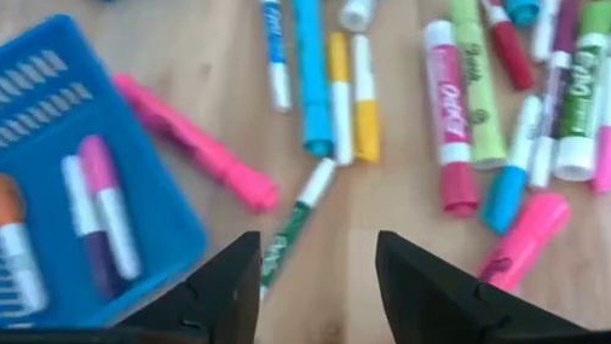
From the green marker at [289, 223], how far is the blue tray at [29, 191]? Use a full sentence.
Between the green marker at [289, 223] and the blue tray at [29, 191], the distance is 6.1 in.
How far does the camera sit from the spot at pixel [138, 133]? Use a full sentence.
Judging by eye, the spot at pixel [138, 133] is 6.8 in from the camera.
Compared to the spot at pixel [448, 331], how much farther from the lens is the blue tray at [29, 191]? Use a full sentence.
The depth offset of the blue tray at [29, 191] relative to the spot at pixel [448, 331] is 5.9 in.
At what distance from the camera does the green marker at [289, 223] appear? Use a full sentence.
From where the picture was taken, the green marker at [289, 223] is about 8.2 in away.
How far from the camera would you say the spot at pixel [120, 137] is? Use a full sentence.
The photo places the spot at pixel [120, 137] at a depth of 9.2 in.
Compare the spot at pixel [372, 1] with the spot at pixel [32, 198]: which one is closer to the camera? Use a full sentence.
In the depth comparison of the spot at pixel [372, 1] and the spot at pixel [32, 198], the closer one is the spot at pixel [32, 198].
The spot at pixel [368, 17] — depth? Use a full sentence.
From the lens, the spot at pixel [368, 17] is about 10.2 in away.
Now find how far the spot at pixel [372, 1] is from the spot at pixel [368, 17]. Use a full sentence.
As the crow flies, the spot at pixel [368, 17] to the spot at pixel [372, 1] is 0.5 in.
